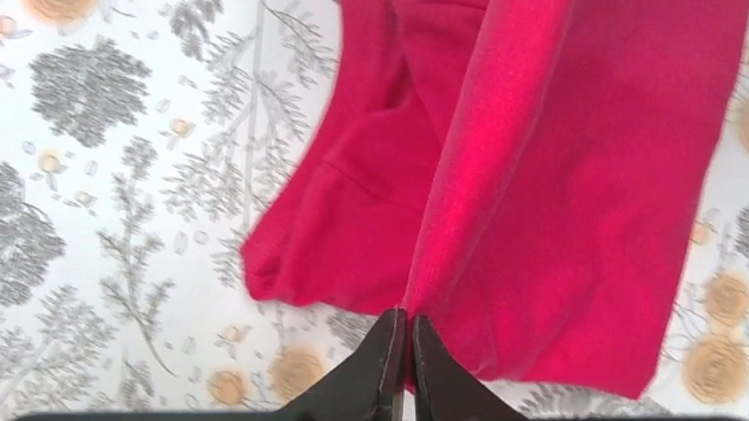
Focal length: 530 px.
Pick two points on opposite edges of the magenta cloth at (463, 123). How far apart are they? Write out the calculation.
True span ≈ 20.8 cm
Opposite edges: (336, 87), (700, 190)
Apparent span = sqrt((700 - 336)^2 + (190 - 87)^2) = 378 px
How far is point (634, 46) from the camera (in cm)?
26.5
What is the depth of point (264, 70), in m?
0.291
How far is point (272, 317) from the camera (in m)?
0.288
